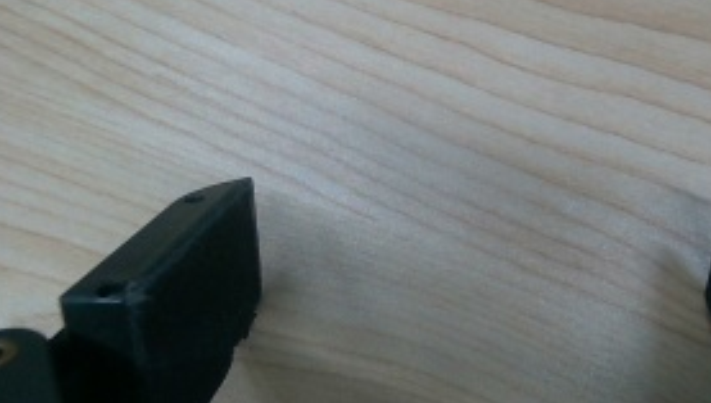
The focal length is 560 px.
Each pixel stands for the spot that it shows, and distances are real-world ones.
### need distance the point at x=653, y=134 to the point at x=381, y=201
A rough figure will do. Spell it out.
six centimetres

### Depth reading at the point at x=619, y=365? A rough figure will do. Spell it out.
ten centimetres

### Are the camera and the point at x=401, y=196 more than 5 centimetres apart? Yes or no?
yes

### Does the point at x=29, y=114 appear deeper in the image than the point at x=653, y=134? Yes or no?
yes

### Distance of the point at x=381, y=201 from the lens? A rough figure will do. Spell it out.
eleven centimetres

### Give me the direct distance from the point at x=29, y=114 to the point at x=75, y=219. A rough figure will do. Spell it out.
three centimetres

